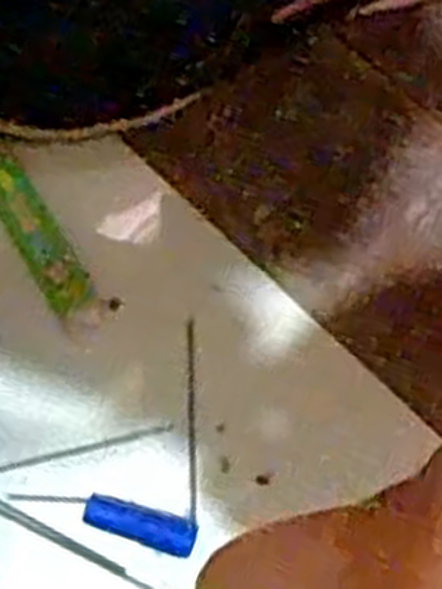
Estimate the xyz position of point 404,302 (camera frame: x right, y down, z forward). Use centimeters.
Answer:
(8.2, 0.4, 51.3)

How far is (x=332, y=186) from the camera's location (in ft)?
1.736

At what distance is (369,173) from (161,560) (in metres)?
0.199

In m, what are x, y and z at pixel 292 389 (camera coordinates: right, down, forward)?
(0.031, 0.041, 0.497)

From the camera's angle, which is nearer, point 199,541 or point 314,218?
point 199,541

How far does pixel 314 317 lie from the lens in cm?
50.9

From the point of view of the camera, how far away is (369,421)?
0.489 m

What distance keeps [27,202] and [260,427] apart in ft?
0.476

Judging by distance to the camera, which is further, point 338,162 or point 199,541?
point 338,162

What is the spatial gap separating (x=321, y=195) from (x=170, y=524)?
165 millimetres

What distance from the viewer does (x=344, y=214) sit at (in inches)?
20.70

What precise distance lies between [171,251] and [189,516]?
0.389 ft

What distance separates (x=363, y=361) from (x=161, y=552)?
119 mm

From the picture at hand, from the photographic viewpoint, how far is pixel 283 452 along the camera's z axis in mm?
488

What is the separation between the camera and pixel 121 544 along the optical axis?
476 mm

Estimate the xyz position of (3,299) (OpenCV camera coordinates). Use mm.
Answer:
(-96, 2, 505)

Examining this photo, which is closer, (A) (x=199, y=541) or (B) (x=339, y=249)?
(A) (x=199, y=541)

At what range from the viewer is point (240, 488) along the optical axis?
0.483 m

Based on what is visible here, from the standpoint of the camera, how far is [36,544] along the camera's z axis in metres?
0.477

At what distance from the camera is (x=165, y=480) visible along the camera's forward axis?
484mm

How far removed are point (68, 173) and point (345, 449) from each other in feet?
0.576
